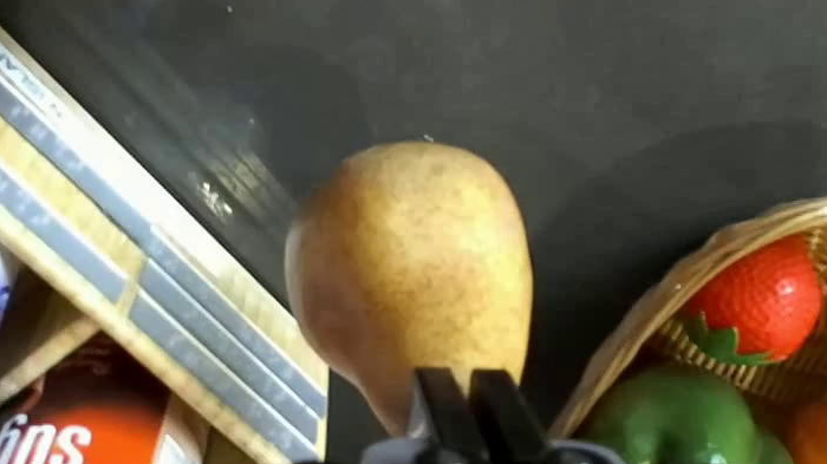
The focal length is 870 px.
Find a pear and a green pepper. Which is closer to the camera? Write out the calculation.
Pear: pixel (408, 257), depth ≈ 18.5 cm
Green pepper: pixel (670, 419), depth ≈ 31.7 cm
Depths: 18.5 < 31.7
Answer: pear
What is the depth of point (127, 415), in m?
0.282
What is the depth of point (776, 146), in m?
0.306
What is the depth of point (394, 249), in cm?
18.6
